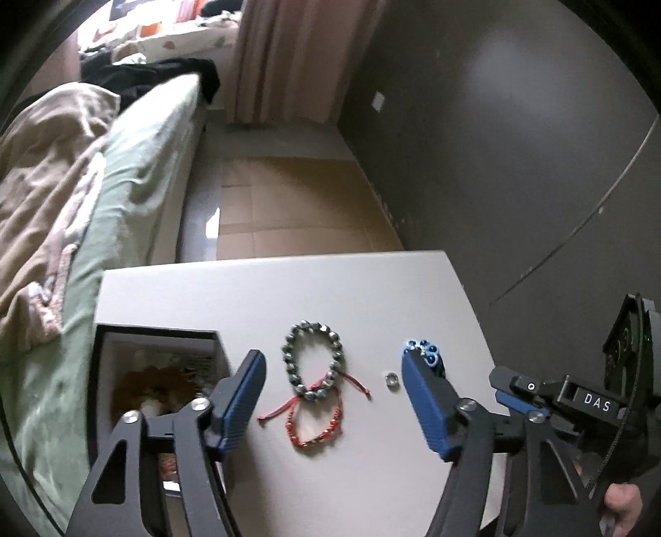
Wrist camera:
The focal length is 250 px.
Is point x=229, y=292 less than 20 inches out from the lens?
Yes
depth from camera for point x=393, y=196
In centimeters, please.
It's roughly 99.8 centimeters from the lens.
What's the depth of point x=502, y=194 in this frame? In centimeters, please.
Roughly 53.0 centimeters.
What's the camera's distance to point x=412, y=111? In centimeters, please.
Looks like 78.4 centimeters.
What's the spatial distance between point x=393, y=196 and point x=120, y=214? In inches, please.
Close to 38.0 inches.
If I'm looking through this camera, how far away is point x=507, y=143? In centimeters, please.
47.1 centimeters or so.
